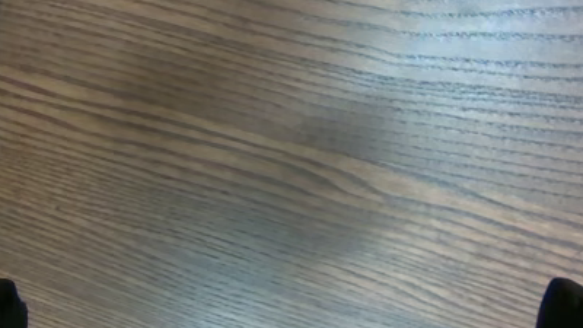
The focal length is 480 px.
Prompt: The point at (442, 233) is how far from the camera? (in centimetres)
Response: About 23.4 centimetres.

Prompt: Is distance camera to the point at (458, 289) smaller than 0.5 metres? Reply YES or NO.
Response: YES.

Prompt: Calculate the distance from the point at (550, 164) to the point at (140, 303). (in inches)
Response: Estimated: 8.5 inches.

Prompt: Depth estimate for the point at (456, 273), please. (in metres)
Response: Around 0.238 metres.

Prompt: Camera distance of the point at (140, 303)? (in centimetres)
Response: I'd estimate 25.4 centimetres.

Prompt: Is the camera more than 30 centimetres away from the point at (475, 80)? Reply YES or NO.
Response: NO.

